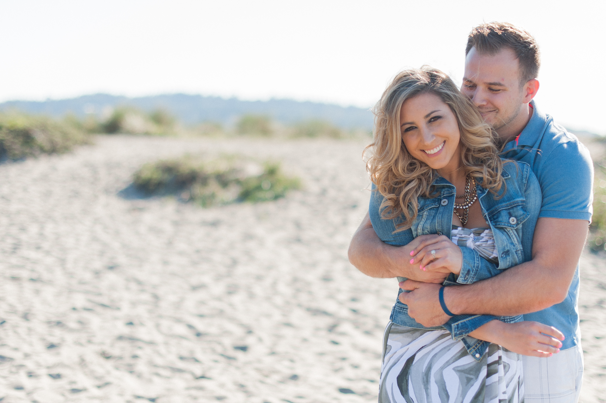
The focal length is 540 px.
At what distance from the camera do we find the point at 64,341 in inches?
192

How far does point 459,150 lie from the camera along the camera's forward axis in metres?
1.84

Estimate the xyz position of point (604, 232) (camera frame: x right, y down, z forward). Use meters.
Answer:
(4.66, 0.47, 8.22)

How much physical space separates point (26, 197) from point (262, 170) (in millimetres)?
4291

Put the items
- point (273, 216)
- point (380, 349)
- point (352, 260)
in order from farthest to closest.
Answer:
point (273, 216) → point (380, 349) → point (352, 260)

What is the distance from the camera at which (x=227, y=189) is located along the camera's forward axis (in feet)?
33.7

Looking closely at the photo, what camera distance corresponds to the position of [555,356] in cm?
179

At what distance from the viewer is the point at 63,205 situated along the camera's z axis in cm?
925

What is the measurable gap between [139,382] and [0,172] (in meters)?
8.37

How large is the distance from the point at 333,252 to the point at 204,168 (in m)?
3.85

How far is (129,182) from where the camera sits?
420 inches

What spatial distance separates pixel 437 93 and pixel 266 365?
353 centimetres

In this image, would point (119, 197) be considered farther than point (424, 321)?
Yes

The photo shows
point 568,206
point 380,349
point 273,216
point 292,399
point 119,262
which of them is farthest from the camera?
point 273,216

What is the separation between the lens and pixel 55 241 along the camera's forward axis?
7.56 m

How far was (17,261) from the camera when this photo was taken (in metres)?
6.69

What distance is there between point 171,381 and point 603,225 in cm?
714

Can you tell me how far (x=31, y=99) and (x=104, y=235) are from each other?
7684 centimetres

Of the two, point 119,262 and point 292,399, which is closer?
point 292,399

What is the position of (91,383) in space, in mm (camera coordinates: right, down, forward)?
(-1640, 1413, 4214)

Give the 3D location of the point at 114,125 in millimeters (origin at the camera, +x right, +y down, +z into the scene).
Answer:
(-6158, -2472, 17653)

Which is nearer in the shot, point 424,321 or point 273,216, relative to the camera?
point 424,321

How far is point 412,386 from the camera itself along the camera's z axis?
185 cm
